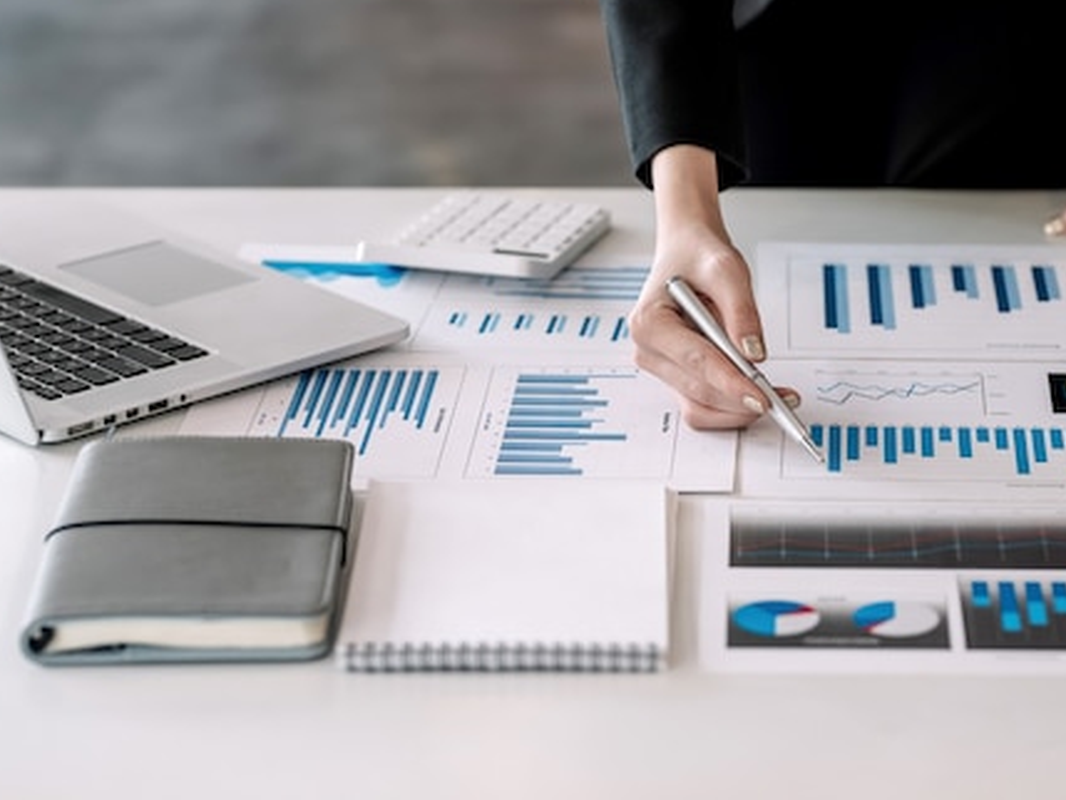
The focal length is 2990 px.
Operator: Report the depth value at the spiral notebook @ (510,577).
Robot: 1.35 meters
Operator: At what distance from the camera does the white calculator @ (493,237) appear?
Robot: 1.69 meters
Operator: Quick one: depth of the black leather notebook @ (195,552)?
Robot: 1.33 meters
